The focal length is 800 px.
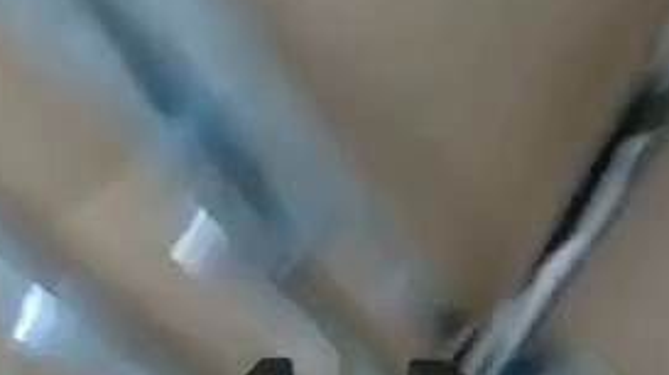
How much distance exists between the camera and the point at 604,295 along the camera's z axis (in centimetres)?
14.3

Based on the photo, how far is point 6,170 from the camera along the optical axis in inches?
6.35

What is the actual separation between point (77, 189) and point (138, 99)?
0.081 ft

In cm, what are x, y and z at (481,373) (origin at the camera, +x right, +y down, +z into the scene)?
(2.7, 3.5, 14.9)

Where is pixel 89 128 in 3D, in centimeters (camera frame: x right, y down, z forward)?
(-4.8, -1.1, 15.5)

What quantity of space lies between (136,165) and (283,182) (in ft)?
0.098

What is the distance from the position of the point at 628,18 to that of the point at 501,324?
56 mm

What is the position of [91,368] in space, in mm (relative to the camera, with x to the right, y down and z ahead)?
(-54, 40, 171)

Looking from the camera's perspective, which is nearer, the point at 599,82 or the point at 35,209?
the point at 599,82

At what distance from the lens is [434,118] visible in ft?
0.461

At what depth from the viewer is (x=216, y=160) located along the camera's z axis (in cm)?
15.0

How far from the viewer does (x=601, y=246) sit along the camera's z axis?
0.461ft

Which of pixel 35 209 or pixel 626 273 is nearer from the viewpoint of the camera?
pixel 626 273

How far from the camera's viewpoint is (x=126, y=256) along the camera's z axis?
6.34 inches

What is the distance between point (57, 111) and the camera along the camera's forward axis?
6.10 inches

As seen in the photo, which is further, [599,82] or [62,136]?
[62,136]

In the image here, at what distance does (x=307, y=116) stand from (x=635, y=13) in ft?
0.179

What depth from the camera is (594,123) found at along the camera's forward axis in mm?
135

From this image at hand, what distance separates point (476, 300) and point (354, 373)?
0.029 m

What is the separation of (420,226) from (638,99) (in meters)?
0.041

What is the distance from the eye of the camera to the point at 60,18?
0.148 metres
